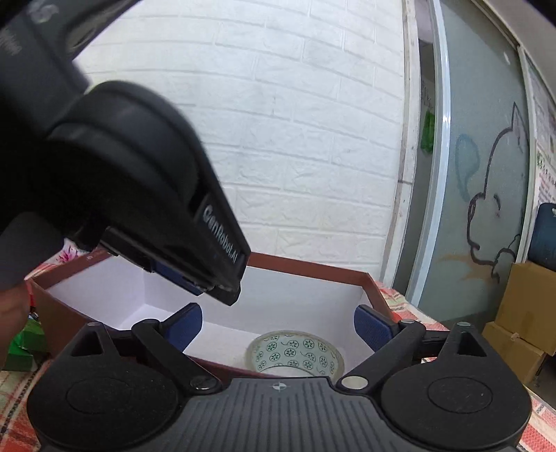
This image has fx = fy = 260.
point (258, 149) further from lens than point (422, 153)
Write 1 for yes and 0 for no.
0
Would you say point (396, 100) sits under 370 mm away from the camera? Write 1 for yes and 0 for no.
0
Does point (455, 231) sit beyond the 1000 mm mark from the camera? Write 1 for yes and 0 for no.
0
